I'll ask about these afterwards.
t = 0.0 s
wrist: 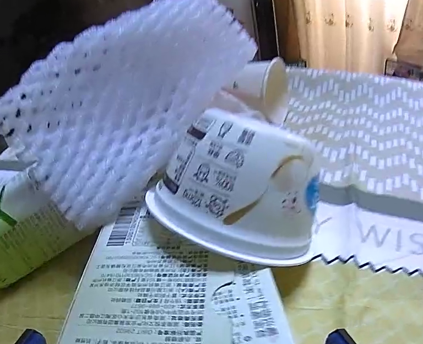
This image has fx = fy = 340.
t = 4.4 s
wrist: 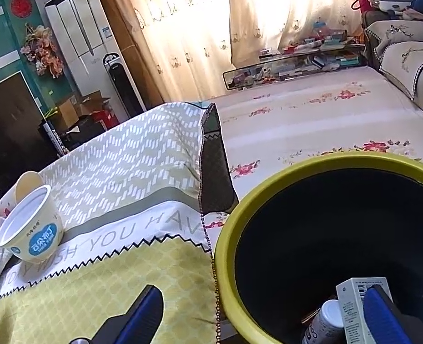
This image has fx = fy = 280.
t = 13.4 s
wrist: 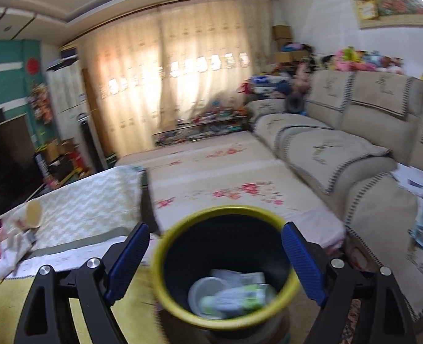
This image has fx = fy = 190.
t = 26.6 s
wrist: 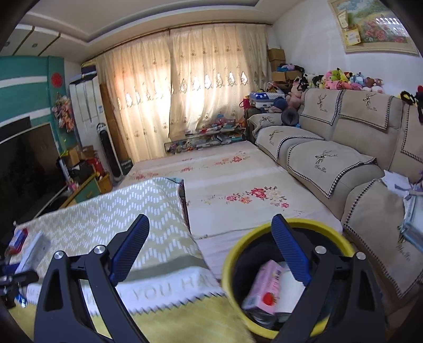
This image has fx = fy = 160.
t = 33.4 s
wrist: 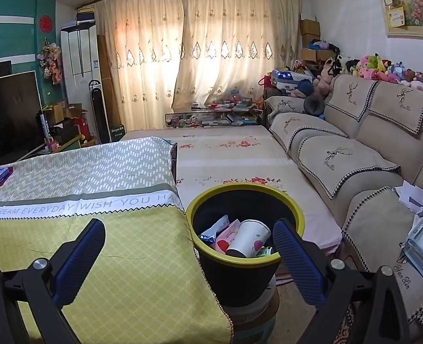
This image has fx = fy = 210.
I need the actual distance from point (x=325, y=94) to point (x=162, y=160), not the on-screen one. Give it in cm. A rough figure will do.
about 225 centimeters

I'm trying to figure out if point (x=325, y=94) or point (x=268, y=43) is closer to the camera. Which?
point (x=325, y=94)

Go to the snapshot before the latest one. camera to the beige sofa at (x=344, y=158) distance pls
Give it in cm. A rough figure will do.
about 80 centimeters

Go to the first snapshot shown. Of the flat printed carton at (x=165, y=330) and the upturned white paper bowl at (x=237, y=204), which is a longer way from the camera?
the upturned white paper bowl

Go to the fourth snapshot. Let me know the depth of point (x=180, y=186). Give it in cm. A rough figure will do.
about 44 centimeters

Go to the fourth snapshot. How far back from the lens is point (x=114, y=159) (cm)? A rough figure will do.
about 213 centimeters

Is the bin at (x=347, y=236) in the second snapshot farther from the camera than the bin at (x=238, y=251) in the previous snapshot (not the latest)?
yes

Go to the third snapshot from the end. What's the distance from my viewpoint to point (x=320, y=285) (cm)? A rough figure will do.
about 6 centimeters

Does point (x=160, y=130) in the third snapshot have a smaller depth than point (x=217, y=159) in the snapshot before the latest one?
no

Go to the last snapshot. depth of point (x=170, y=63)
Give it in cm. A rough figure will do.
about 255 centimeters

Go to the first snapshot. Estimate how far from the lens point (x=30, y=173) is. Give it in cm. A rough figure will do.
about 17 centimeters

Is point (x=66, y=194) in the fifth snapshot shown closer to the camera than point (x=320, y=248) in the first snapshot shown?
no

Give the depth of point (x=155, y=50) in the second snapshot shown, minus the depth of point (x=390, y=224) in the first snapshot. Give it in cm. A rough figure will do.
253 centimeters

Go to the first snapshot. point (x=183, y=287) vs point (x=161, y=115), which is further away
point (x=161, y=115)

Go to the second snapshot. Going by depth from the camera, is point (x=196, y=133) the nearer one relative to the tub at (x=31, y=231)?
no

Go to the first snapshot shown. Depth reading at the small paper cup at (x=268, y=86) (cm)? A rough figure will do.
about 30 centimeters

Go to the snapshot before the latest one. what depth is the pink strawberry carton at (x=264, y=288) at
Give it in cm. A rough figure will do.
about 23 centimeters

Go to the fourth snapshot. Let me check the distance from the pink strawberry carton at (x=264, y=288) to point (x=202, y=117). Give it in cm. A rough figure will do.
about 268 centimeters

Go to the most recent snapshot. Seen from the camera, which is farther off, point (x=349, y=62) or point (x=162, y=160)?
point (x=349, y=62)

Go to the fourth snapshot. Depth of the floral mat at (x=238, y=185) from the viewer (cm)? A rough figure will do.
about 134 centimeters

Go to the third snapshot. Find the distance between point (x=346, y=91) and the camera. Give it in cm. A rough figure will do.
about 122 centimeters

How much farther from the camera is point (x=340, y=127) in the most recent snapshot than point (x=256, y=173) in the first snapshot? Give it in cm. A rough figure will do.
148 centimeters

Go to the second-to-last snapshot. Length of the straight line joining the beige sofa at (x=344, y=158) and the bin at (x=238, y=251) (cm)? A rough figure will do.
about 102 centimeters

